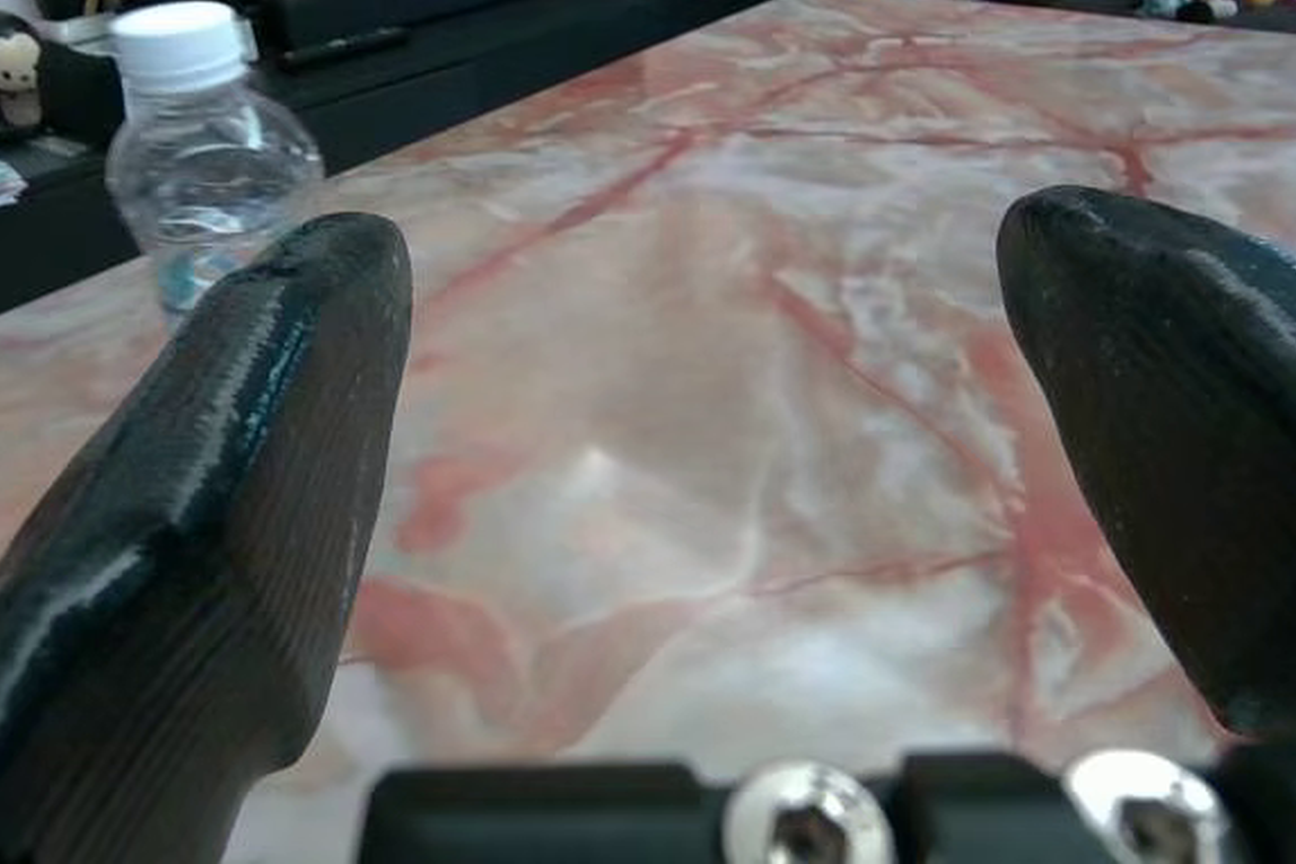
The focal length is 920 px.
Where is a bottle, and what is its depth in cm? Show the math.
Location: (197, 143)
Opposite edges: (109, 188), (286, 109)
Apparent size = √((286 − 109)² + (188 − 109)²) = 194 px
Actual size ≈ 4.7 cm
Distance from the camera = focal length × actual size ÷ apparent size = 920 × 4.7 ÷ 194 = 22.3 cm
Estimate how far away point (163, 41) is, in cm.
21.5
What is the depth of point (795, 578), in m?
0.231
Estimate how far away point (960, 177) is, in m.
0.435
